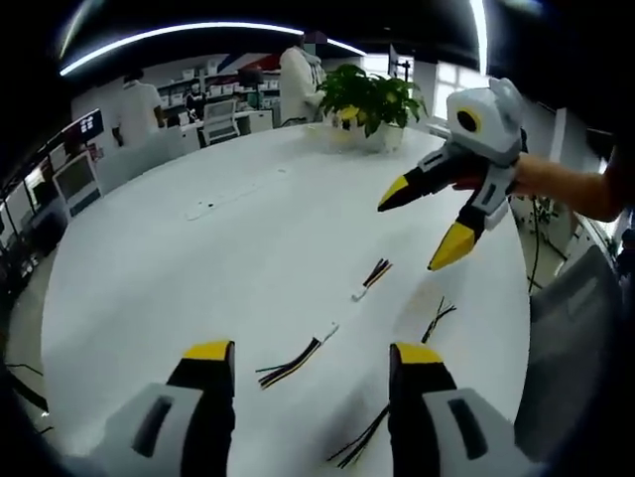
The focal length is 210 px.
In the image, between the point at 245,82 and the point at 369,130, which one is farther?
the point at 245,82

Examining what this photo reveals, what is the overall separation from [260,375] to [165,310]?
14.1cm

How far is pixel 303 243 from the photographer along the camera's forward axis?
0.29 m

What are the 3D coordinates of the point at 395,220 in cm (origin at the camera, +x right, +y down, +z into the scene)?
(13.8, -4.7, 34.3)

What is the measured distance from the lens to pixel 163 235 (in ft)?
0.99

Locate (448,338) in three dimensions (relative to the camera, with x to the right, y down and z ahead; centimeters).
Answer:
(14.4, 9.8, 17.8)

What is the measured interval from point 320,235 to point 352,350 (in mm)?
173

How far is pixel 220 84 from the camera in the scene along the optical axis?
3.49m

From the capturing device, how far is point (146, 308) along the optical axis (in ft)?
0.63

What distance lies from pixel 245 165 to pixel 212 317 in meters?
0.47

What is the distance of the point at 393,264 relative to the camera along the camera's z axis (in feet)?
0.86

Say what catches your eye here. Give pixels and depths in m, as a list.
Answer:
- white bench (198, 258): 0.262 m

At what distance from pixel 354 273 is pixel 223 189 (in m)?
0.35

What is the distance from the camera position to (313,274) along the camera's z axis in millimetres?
248

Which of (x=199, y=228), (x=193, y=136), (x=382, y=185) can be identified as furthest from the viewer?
(x=193, y=136)

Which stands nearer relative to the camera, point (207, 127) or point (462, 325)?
point (462, 325)

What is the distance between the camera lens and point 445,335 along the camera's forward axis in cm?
18.1

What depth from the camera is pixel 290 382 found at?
0.15 meters
